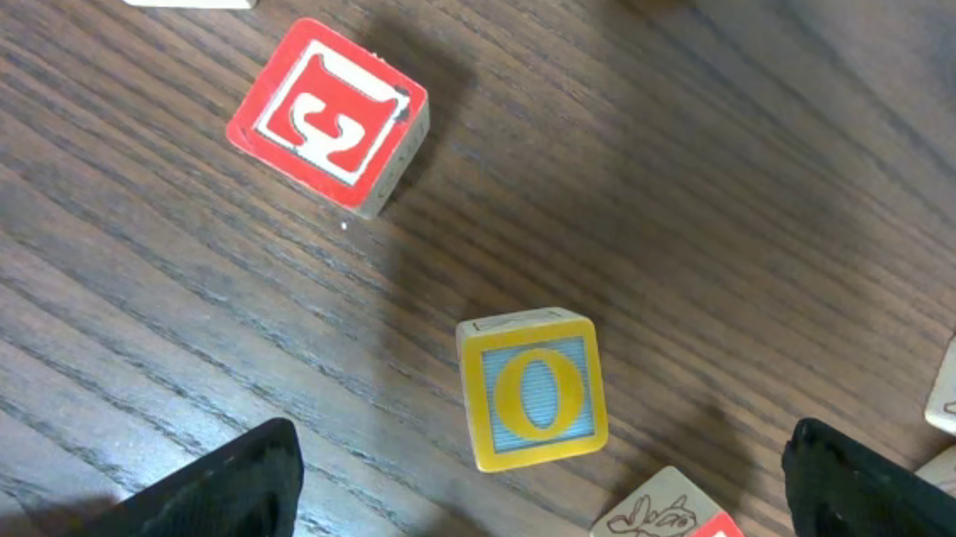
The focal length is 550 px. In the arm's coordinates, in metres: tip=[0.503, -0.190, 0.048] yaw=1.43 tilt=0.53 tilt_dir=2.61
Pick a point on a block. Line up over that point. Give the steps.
Block: pixel (328, 122)
Where the gripper would land: (510, 420)
Gap right in the image ≈ -0.038 m
Gap up in the image ≈ 0.061 m
Image right, in the arm's axes = (cos(yaw), sin(yaw)) = (cos(1.43), sin(1.43)) = (0.140, 0.990)
Image up, in the arm's axes = (-sin(yaw), cos(yaw)) = (-0.990, 0.140)
Move = gap right × image right + gap up × image up = -0.038 × (0.140, 0.990) + 0.061 × (-0.990, 0.140) = (-0.066, -0.029) m
New position = tip + move = (0.503, -0.190) + (-0.066, -0.029) = (0.437, -0.219) m
Distance to move = √((-0.066)² + (-0.029)²) = 0.072 m
Lined up before moving (within 0.02 m)? 0.072 ≥ 0.02, so no
